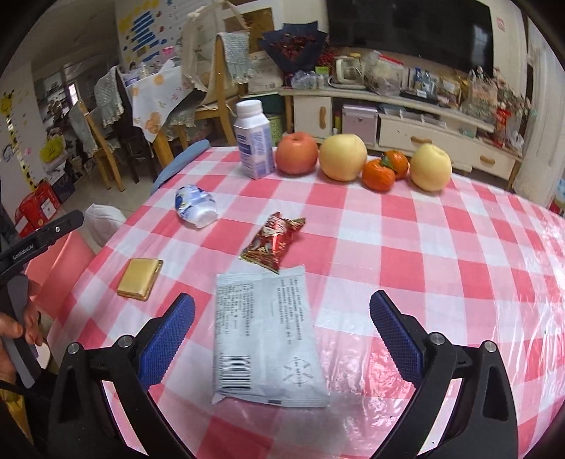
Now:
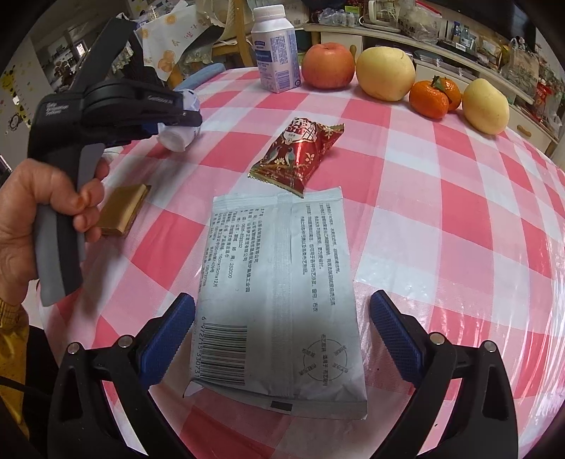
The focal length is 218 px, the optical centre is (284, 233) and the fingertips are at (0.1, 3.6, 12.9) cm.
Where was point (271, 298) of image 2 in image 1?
[263, 339]
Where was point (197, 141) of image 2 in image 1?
[195, 224]
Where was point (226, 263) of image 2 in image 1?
[232, 319]
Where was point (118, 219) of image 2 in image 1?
[139, 286]
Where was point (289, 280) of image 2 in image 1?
[272, 328]
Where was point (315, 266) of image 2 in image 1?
[288, 318]
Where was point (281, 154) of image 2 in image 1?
[262, 244]
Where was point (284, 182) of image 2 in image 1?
[265, 263]
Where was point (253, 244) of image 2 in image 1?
[248, 307]
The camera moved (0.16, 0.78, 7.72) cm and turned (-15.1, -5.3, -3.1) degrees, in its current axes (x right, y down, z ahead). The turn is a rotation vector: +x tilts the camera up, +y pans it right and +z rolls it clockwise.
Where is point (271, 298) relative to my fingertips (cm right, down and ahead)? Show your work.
Match in image 1: (263, 339)
Lens distortion: too large to triangulate
Estimated depth ≈ 10.7 cm
Right of the camera = (x - centre x) × depth / focal length = (271 - 284) × 10.7 / 218 = -0.6 cm
Down from the camera = (y - centre y) × depth / focal length = (298 - 233) × 10.7 / 218 = 3.2 cm
Offset = (right, down, depth) - fingertips = (-0.6, 3.2, 10.7) - (0.1, 3.6, 12.9) = (-0.7, -0.4, -2.2) cm
Would the fingertips close on that exact spot? yes
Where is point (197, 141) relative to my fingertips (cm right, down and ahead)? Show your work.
Match in image 1: (195, 224)
Lens distortion: too large to triangulate
Estimated depth ≈ 22.3 cm
Right of the camera ≈ -10.1 cm
Down from the camera ≈ -10.7 cm
Offset = (right, down, depth) - fingertips = (-10.1, -10.7, 22.3) - (0.1, 3.6, 12.9) = (-10.2, -14.3, 9.4) cm
Would the fingertips close on that exact spot? no
